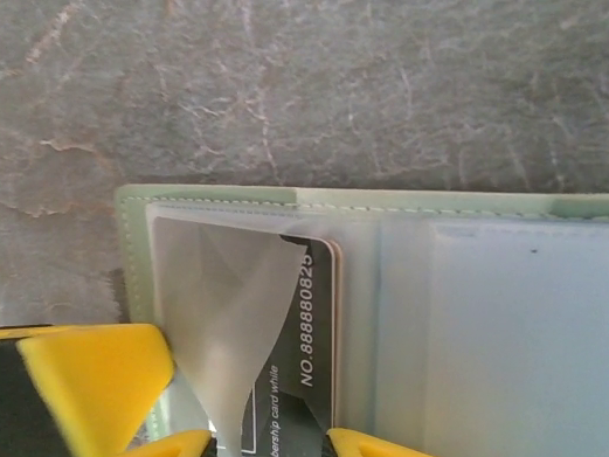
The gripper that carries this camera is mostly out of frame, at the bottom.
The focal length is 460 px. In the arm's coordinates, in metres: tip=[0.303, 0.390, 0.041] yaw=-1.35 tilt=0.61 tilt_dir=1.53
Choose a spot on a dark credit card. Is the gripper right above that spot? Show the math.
Dark credit card: pixel (300, 386)
Where the gripper would land: (304, 414)
Gap right in the image ≈ -0.002 m
Gap up in the image ≈ 0.007 m
Image right, in the arm's axes = (cos(yaw), sin(yaw)) = (cos(-1.35), sin(-1.35)) = (0.219, -0.976)
Image up, in the arm's axes = (-sin(yaw), cos(yaw)) = (0.976, 0.219)
Move = gap right × image right + gap up × image up = -0.002 × (0.219, -0.976) + 0.007 × (0.976, 0.219) = (0.006, 0.003) m
Target = tip + move = (0.303, 0.390) + (0.006, 0.003) = (0.309, 0.393) m
Length of the move = √(0.006² + 0.003²) = 0.007 m
Lined up (within 0.02 m)? 0.007 < 0.02, so yes
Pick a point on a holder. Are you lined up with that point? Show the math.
Holder: pixel (473, 205)
Where the gripper would land: (304, 414)
Gap right in the image ≈ 0.029 m
Gap up in the image ≈ 0.049 m
Image right, in the arm's axes = (cos(yaw), sin(yaw)) = (cos(-1.35), sin(-1.35)) = (0.219, -0.976)
Image up, in the arm's axes = (-sin(yaw), cos(yaw)) = (0.976, 0.219)
Move = gap right × image right + gap up × image up = 0.029 × (0.219, -0.976) + 0.049 × (0.976, 0.219) = (0.054, -0.018) m
Target = tip + move = (0.303, 0.390) + (0.054, -0.018) = (0.357, 0.372) m
Length of the move = √(0.054² + (-0.018)²) = 0.057 m
Lined up (within 0.02 m)? 0.057 ≥ 0.02, so no
